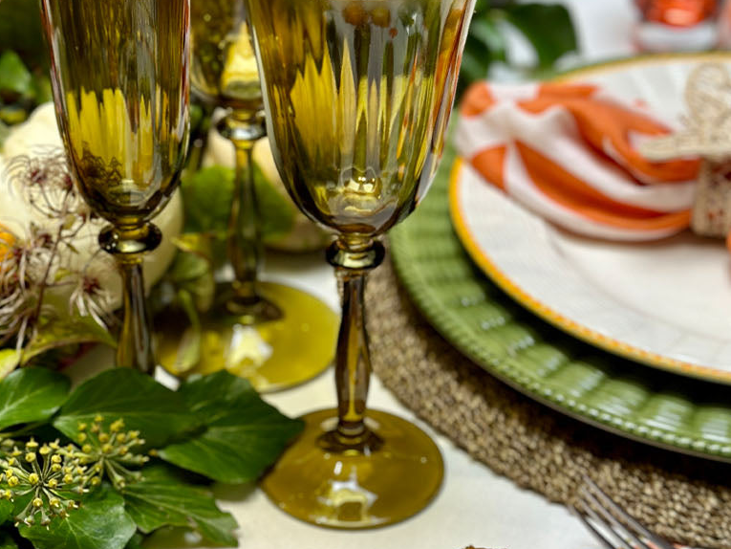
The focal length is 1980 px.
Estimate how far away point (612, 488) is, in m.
0.679
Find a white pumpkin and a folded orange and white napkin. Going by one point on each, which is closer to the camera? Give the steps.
White pumpkin: at (12, 212), depth: about 71.3 cm
Folded orange and white napkin: at (577, 159), depth: about 78.7 cm
Comparison: 71.3 < 78.7
Closer to the camera: white pumpkin
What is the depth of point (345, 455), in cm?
70.6
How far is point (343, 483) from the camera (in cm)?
69.6
